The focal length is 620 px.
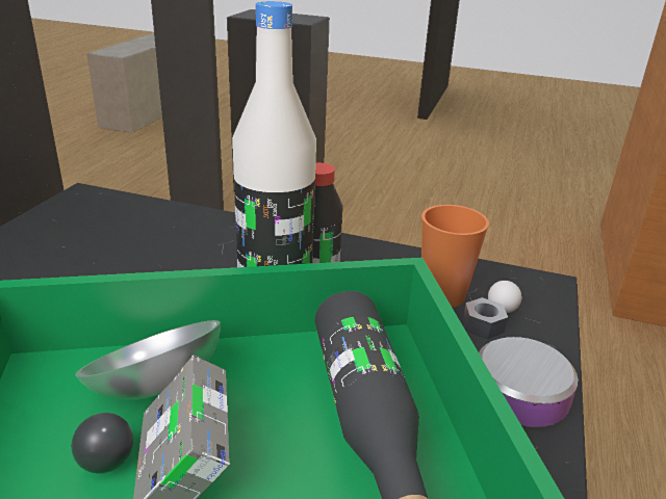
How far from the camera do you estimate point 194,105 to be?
78.30 inches

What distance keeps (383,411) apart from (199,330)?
7.68 inches

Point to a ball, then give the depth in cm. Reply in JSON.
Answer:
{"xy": [102, 443], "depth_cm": 43.2}

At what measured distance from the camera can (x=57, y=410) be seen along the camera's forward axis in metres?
0.506

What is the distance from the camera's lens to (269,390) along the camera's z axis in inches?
21.14

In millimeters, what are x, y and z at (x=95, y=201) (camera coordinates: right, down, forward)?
(-329, -67, 851)

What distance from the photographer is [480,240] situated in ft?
2.041

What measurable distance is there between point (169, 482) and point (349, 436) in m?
0.131

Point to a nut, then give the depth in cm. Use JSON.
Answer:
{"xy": [482, 323], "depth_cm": 61.4}

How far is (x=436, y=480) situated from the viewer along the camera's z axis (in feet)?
1.511

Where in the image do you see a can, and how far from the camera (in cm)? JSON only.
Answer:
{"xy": [532, 379], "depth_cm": 51.5}

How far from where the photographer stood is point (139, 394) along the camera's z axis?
0.469m

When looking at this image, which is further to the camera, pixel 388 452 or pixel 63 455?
pixel 63 455

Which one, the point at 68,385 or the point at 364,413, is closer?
the point at 364,413

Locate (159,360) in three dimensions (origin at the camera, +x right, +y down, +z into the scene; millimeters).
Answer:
(-128, 82, 453)

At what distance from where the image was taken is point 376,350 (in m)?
0.497

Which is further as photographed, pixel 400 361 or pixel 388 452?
pixel 400 361

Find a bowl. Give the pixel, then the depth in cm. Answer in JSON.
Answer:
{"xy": [152, 369], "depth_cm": 45.3}

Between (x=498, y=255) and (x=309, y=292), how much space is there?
1.739m

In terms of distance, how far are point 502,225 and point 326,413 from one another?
6.677 feet

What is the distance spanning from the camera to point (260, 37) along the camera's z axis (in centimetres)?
50.5
